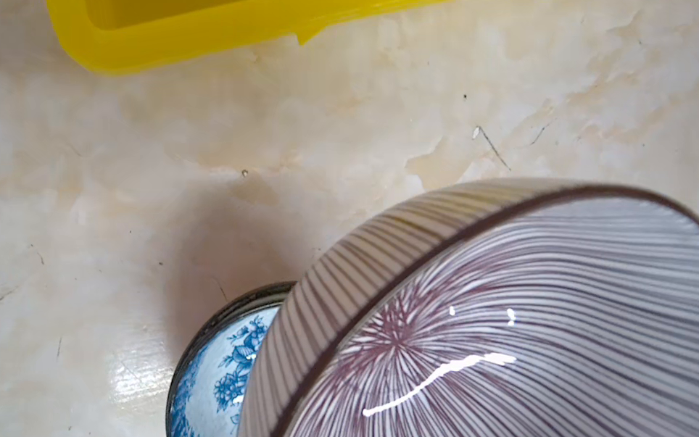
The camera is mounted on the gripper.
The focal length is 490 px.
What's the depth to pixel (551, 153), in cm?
34.0
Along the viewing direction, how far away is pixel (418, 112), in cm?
30.2
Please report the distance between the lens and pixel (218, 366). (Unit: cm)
20.7
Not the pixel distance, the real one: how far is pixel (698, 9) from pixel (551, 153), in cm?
12.9
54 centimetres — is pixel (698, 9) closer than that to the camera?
Yep.
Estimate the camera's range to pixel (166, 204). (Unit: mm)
252
